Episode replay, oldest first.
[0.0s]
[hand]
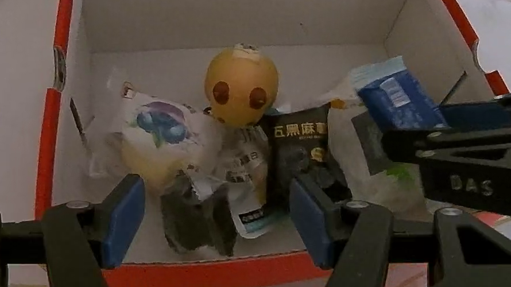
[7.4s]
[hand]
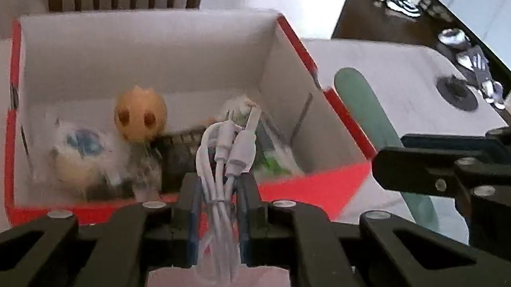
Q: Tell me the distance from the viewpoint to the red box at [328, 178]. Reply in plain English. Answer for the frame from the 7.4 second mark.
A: The camera's distance to the red box at [328, 178] comes out to 305 millimetres.
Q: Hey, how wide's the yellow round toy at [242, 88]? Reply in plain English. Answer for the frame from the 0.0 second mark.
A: The breadth of the yellow round toy at [242, 88] is about 46 millimetres.
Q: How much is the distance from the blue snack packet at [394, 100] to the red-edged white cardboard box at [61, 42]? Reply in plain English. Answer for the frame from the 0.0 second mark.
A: The blue snack packet at [394, 100] and the red-edged white cardboard box at [61, 42] sit about 189 millimetres from each other.
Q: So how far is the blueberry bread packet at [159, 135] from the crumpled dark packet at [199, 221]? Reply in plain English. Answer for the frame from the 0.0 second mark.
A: The direct distance between the blueberry bread packet at [159, 135] and the crumpled dark packet at [199, 221] works out to 62 millimetres.
